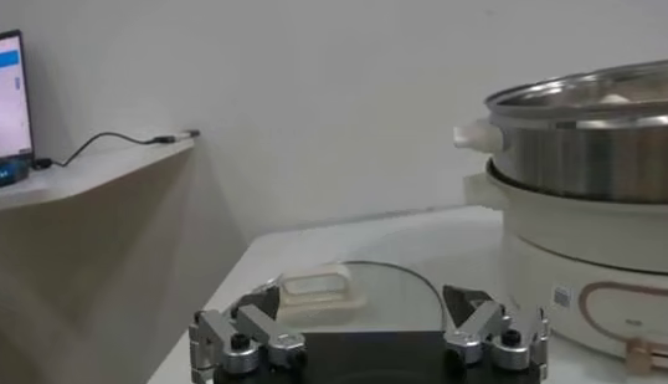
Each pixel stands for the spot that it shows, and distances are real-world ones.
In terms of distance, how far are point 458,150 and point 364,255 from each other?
0.261m

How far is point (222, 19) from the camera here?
712mm

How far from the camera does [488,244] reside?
588 millimetres

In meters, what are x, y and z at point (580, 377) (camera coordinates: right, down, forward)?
(0.203, 0.152, 0.327)

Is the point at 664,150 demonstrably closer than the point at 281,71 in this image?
Yes

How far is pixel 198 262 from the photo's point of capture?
0.851 meters

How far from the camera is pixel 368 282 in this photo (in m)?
0.545

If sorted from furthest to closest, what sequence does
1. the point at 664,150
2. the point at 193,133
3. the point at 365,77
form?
the point at 193,133 → the point at 365,77 → the point at 664,150

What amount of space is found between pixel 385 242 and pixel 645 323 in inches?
15.39

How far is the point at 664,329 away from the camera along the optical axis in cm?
29.2

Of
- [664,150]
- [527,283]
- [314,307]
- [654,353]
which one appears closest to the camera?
[664,150]

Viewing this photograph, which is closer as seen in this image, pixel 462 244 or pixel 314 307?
pixel 314 307

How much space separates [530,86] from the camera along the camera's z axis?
48.4 cm

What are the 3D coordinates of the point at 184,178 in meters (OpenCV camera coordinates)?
(-0.292, -0.026, 0.803)

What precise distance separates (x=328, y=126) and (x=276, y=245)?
23.5 centimetres

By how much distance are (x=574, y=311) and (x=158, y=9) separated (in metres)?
0.766

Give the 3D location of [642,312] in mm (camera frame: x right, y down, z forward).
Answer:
(232, 90, 298)

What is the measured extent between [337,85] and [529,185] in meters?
0.442

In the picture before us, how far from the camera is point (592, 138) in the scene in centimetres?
28.7

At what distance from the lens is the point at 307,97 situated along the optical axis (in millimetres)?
731

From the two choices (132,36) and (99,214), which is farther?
(99,214)

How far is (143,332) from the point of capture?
91.6cm

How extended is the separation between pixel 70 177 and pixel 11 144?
0.345 metres
